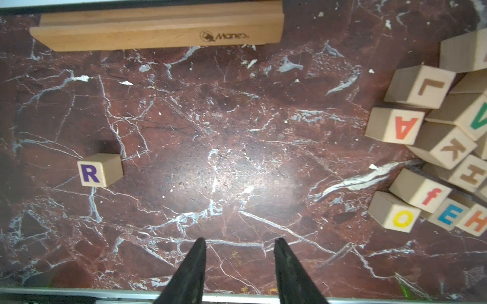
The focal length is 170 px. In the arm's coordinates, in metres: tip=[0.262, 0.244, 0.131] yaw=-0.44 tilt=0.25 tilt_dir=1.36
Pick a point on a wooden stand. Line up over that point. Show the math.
Wooden stand: at (249, 22)
Where the gripper would land: (246, 169)
Error right in the picture ≈ 0.002 m
Error up in the picture ≈ 0.126 m
Picture right, in the arm's axes = (cos(yaw), sin(yaw)) = (cos(-0.44), sin(-0.44)) = (0.905, -0.426)
Picture up, in the arm's axes = (-sin(yaw), cos(yaw)) = (0.426, 0.905)
Move = error right · picture right + error up · picture up = 0.002 · (0.905, -0.426) + 0.126 · (0.426, 0.905) = (0.055, 0.113) m
Target = tip + move = (0.262, 0.244) + (0.055, 0.113) = (0.317, 0.357) m
Distance to move = √(0.055² + 0.113²) = 0.126 m
Lined up to begin with (within 0.02 m)? 0.126 ≥ 0.02, so no
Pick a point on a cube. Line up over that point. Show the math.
Cube: at (99, 168)
Where the gripper would land: (246, 169)
Error right in the picture ≈ -0.165 m
Error up in the picture ≈ 0.007 m
Picture right, in the arm's axes = (cos(yaw), sin(yaw)) = (cos(-0.44), sin(-0.44)) = (0.905, -0.426)
Picture up, in the arm's axes = (-sin(yaw), cos(yaw)) = (0.426, 0.905)
Move = error right · picture right + error up · picture up = -0.165 · (0.905, -0.426) + 0.007 · (0.426, 0.905) = (-0.146, 0.077) m
Target = tip + move = (0.262, 0.244) + (-0.146, 0.077) = (0.116, 0.321) m
Distance to move = √((-0.146)² + 0.077²) = 0.165 m
Lined up to begin with (within 0.02 m)? 0.165 ≥ 0.02, so no
